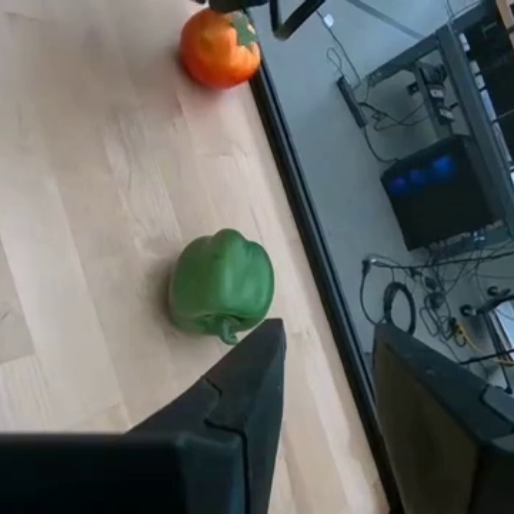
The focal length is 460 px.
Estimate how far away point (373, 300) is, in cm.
214.5
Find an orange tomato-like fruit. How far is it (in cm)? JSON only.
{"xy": [219, 42], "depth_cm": 43.5}
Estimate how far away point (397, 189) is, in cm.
252.8
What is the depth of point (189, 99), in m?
0.460
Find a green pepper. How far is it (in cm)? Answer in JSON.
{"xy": [222, 284], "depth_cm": 33.8}
